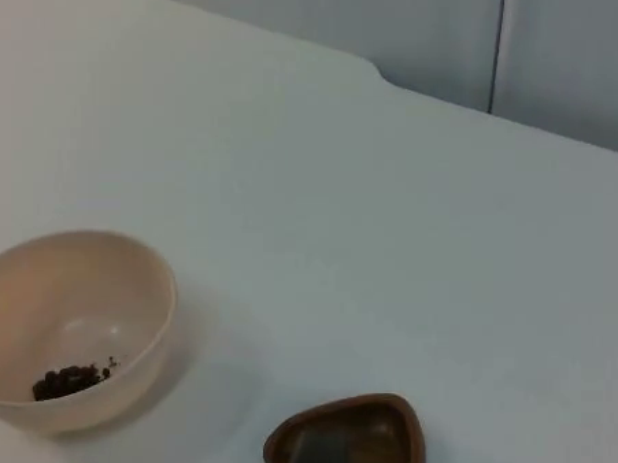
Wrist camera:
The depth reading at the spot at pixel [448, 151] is 72 cm.
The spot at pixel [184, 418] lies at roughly 53 cm from the camera.
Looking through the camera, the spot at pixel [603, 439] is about 50 cm away.
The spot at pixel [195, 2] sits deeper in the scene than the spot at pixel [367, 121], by 16 cm.
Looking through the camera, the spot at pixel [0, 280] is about 56 cm away.
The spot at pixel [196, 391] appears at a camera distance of 55 cm.
